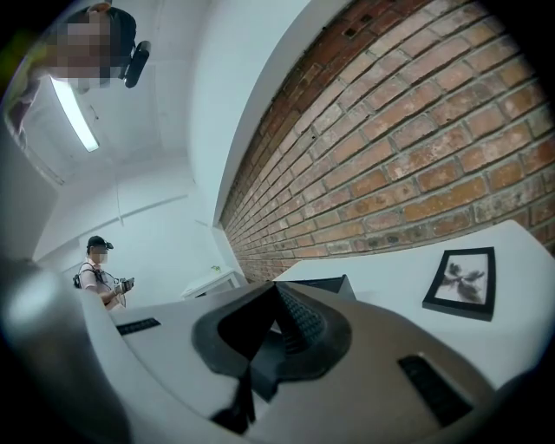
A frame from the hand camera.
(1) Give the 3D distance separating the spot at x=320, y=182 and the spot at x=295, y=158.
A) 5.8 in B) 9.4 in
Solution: A
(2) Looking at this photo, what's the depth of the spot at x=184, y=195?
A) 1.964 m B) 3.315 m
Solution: A
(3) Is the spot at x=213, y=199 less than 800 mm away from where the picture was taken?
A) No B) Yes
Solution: A
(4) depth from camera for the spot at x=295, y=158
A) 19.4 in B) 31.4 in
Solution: A
